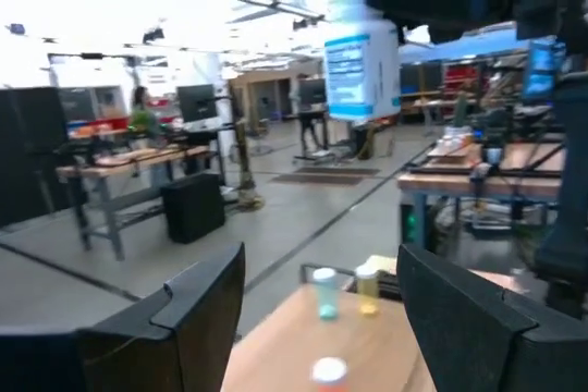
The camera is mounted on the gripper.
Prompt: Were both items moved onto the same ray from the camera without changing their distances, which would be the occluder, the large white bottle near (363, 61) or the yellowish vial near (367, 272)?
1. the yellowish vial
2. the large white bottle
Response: 2

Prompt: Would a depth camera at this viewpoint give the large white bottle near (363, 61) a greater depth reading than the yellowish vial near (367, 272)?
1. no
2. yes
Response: 1

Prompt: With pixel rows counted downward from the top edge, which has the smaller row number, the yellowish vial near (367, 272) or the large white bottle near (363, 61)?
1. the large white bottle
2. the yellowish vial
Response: 1

